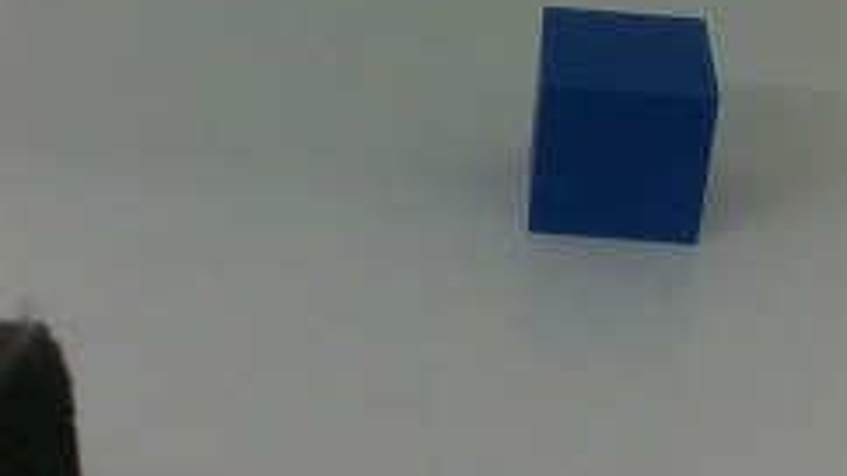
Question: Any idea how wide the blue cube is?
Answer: About 4.9 cm

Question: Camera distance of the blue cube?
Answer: About 44.2 cm

